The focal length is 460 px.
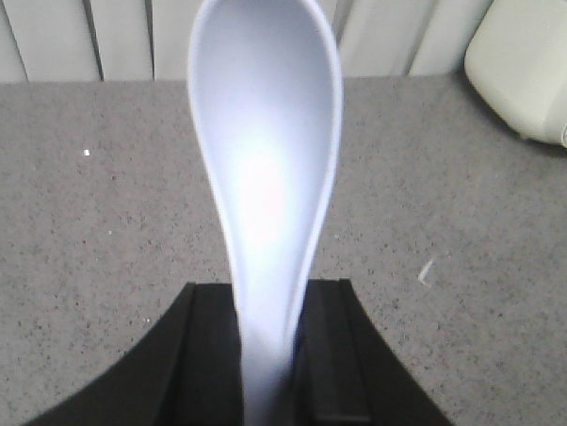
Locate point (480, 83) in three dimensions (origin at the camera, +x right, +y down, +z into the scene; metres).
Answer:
(0.259, -0.171, 0.620)

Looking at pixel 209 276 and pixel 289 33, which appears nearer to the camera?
pixel 289 33

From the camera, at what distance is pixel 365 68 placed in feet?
2.12

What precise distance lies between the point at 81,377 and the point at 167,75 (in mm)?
374

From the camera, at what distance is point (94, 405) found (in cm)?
6.7

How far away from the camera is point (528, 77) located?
550 millimetres

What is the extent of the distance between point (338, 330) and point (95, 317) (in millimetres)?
325

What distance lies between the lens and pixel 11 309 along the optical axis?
364 millimetres

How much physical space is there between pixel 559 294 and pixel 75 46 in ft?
1.86

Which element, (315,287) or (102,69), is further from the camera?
(102,69)

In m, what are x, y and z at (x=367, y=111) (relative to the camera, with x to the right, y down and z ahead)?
(0.109, -0.132, 0.604)

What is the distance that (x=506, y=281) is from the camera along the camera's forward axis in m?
0.46

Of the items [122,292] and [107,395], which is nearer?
[107,395]

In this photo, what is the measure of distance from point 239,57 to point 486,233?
1.484ft

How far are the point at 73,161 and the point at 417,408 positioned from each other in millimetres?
470

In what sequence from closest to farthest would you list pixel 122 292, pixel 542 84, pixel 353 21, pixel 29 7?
pixel 122 292 < pixel 29 7 < pixel 542 84 < pixel 353 21

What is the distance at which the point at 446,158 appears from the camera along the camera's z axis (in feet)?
1.86

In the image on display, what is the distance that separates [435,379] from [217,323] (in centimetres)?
33.7

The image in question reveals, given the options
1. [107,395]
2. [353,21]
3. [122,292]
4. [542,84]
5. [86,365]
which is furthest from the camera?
[353,21]

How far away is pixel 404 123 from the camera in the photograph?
599 mm

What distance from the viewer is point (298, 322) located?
0.11m

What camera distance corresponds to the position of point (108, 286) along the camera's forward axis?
391 millimetres

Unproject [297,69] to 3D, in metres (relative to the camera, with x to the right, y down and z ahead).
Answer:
(0.003, -0.034, 0.108)
